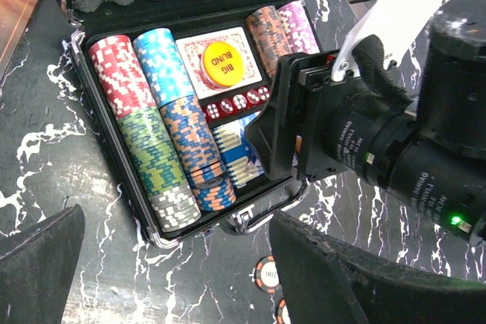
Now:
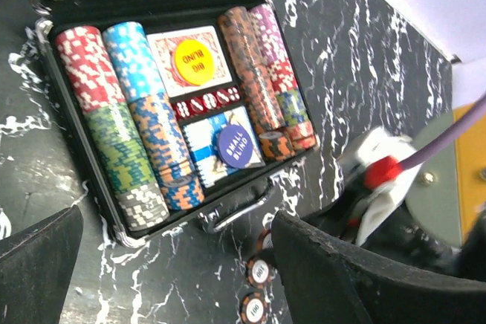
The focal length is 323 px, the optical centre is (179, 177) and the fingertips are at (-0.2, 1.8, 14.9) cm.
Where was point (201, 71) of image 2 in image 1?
[230, 72]
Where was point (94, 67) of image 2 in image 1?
[125, 74]
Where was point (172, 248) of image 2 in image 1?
[205, 249]
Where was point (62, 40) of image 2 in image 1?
[95, 50]
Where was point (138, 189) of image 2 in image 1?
[170, 190]
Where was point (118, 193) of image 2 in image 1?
[151, 195]
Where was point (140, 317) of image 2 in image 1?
[174, 317]
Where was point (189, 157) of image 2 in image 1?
[220, 159]
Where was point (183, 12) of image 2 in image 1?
[211, 15]
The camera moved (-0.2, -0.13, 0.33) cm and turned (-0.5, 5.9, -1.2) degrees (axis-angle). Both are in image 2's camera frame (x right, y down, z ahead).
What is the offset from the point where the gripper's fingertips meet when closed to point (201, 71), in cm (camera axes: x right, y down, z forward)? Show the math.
Match in image 1: (230, 72)
Lens distortion: small
With the camera's turn undone = (230, 72) rotated by (0.5, -5.9, 1.2) degrees = (199, 71)
Disparity in x = 199 - 201 = -2 px, too small to triangulate
Estimated depth ≈ 33.6 cm
Right of the camera = (x - centre x) * depth / focal length = (201 - 179) * 33.6 / 323 = 2.3 cm
Down from the camera = (y - centre y) * depth / focal length = (71 - 177) * 33.6 / 323 = -11.0 cm
From the fingertips = (right, down, depth) - fingertips = (2.3, -11.0, 33.6) - (-0.2, 1.8, 14.9) = (2.5, -12.8, 18.7) cm
Between the fingers? no
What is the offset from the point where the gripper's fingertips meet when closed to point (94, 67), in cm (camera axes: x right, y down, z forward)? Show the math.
Match in image 1: (125, 74)
Lens distortion: small
With the camera's turn undone = (125, 74) rotated by (0.5, -5.9, 1.2) degrees = (92, 67)
Disparity in x = 92 - 94 = -2 px, too small to triangulate
Estimated depth ≈ 26.6 cm
Right of the camera ≈ -7.1 cm
Down from the camera ≈ -9.2 cm
From the fingertips = (right, down, depth) - fingertips = (-7.1, -9.2, 26.6) - (-0.2, 1.8, 14.9) = (-6.9, -11.0, 11.7) cm
Between the fingers? no
